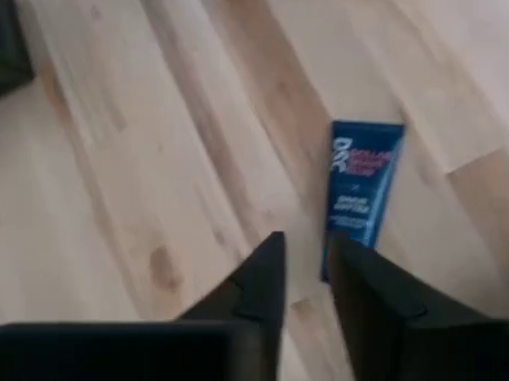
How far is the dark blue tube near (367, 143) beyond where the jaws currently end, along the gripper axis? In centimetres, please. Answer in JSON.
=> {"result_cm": 12.2}
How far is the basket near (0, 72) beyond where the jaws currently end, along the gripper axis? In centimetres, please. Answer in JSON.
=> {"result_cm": 18.5}
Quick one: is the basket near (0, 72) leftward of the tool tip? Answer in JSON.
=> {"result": true}
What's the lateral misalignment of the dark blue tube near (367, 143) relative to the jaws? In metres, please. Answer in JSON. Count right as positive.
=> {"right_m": 0.045}
